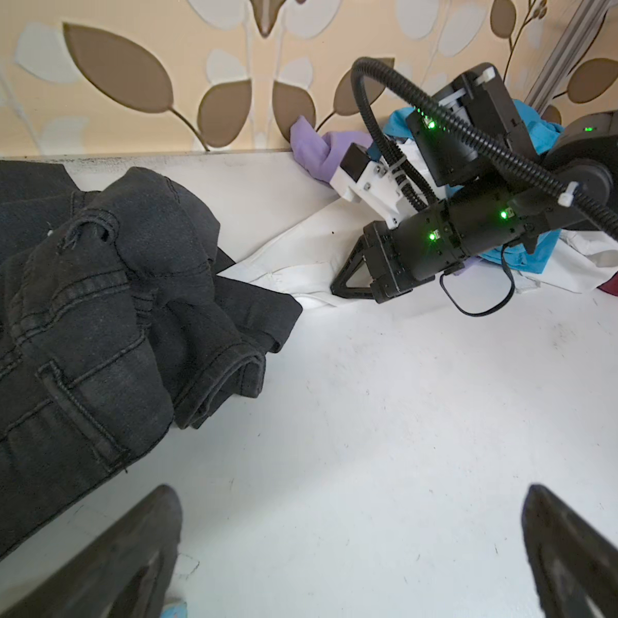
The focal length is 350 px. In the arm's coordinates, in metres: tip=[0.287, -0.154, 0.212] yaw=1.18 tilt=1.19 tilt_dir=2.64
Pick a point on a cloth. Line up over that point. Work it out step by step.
Cloth: at (81, 279)
Where the gripper would land: (276, 580)
Offset right in the image ≈ -0.142 m
Offset up in the image ≈ 0.124 m
Image right, in the arm's axes = (cos(yaw), sin(yaw)) = (cos(1.18), sin(1.18)) = (0.381, 0.925)
Image up, in the arm's axes = (-sin(yaw), cos(yaw)) = (-0.925, 0.381)
Move = offset right · image right + offset up · image up = -0.142 · (0.381, 0.925) + 0.124 · (-0.925, 0.381) = (-0.169, -0.084) m
New position = tip + move = (0.287, -0.154) + (-0.169, -0.084) = (0.118, -0.238) m
Distance to move = √((-0.169)² + (-0.084)²) = 0.189 m
Lined up to begin with (within 0.02 m)? 0.189 ≥ 0.02, so no
